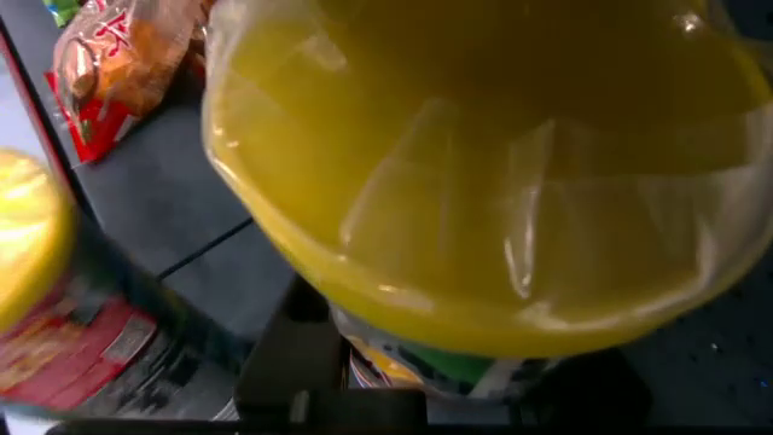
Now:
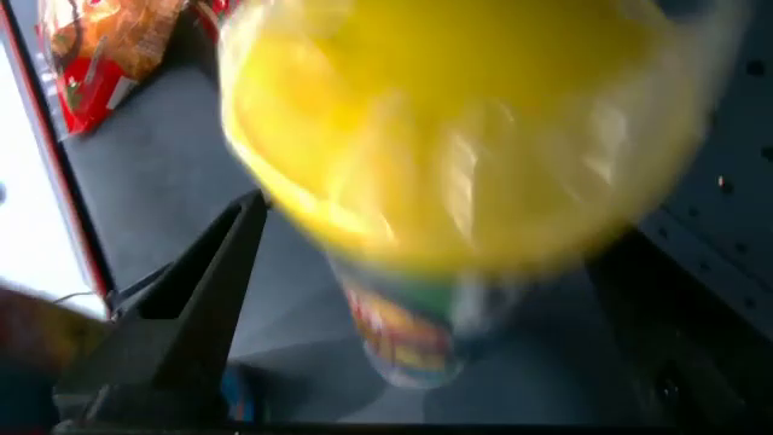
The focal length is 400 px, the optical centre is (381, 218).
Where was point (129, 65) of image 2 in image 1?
[135, 105]
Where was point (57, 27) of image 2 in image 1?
[78, 74]
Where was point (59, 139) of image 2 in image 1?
[72, 166]
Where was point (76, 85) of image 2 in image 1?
[89, 122]
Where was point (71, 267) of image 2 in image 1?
hidden
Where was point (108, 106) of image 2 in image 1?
[115, 139]
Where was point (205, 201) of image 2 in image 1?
[203, 215]
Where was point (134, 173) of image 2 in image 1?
[140, 194]
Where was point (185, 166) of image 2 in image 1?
[184, 187]
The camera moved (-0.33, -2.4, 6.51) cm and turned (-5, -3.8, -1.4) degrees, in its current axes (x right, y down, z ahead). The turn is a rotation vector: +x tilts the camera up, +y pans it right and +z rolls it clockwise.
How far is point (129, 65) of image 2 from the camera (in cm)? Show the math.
Match in image 1: (135, 105)
Lens distortion: small
Without the rotation = (135, 105) rotated by (5, 3.8, 1.4) degrees = (167, 66)
Disparity in x = 167 - 129 = 38 px
Pixels from centre = 167 - 381 = -214 px
Depth = (focal length * move right - pixels from centre * move ahead) / disparity = (400 * (-0.33) - (-214) * 6.51) / 38 = (-132 - (-1393.14)) / 38 = 1261.14 / 38 = 33.2 cm
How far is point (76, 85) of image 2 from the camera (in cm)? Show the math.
Match in image 1: (89, 122)
Lens distortion: small
Without the rotation = (89, 122) rotated by (5, 3.8, 1.4) degrees = (124, 83)
Disparity in x = 124 - 76 = 48 px
Pixels from centre = 124 - 381 = -257 px
Depth = (focal length * move right - pixels from centre * move ahead) / disparity = (400 * (-0.33) - (-257) * 6.51) / 48 = (-132 - (-1673.07)) / 48 = 1541.07 / 48 = 32.1 cm
